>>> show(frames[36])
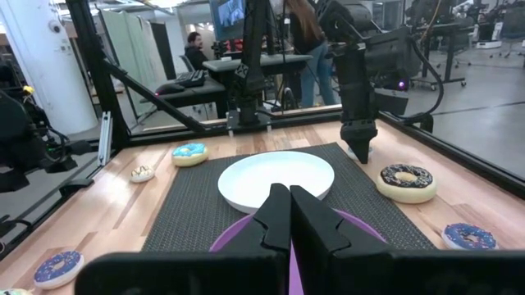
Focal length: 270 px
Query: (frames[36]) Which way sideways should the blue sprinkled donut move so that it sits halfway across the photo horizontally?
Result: left
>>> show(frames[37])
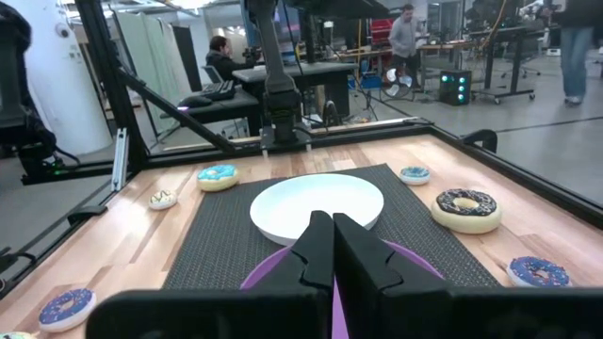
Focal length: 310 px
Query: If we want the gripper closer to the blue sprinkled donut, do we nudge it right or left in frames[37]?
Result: right
